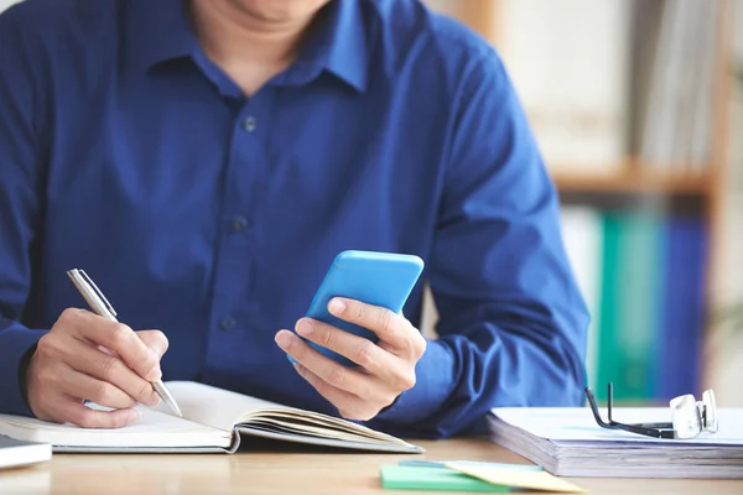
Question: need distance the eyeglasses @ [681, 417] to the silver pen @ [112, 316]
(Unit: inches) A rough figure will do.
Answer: Around 17 in, point to point.

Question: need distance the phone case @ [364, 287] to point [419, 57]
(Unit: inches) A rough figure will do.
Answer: Around 19 in, point to point.

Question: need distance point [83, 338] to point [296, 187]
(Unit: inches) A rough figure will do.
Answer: Around 14 in, point to point.

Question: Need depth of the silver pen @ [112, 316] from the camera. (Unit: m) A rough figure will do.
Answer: Estimated at 1.38 m.

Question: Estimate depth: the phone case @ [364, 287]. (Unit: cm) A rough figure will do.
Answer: Maybe 132 cm.

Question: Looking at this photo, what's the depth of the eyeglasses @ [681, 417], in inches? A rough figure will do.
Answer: About 52 in.

